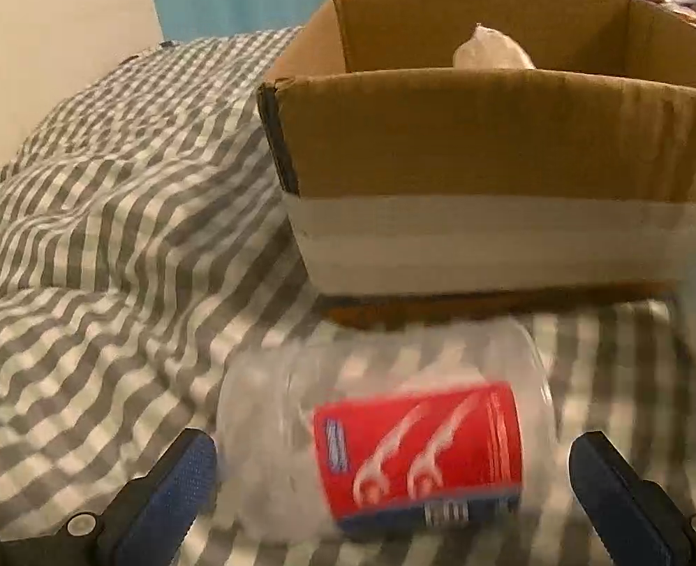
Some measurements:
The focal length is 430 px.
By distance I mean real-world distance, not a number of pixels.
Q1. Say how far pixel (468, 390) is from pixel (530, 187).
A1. 6.8 centimeters.

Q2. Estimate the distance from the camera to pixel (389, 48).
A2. 25.4 centimeters.

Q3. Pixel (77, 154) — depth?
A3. 33.3 centimeters.

